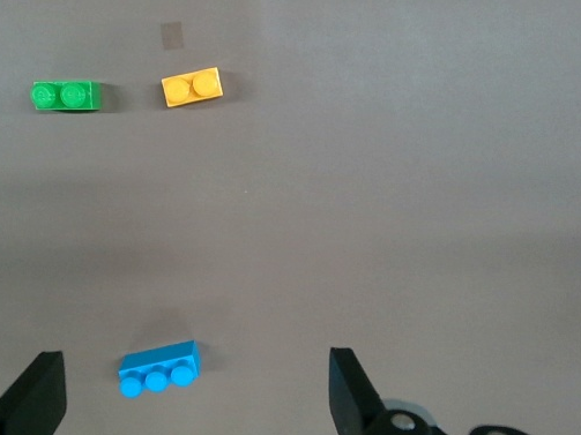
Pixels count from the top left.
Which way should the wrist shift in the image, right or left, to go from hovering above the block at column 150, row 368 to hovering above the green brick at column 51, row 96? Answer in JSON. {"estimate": "left"}
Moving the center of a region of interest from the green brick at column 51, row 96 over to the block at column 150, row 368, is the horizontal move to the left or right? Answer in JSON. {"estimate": "right"}
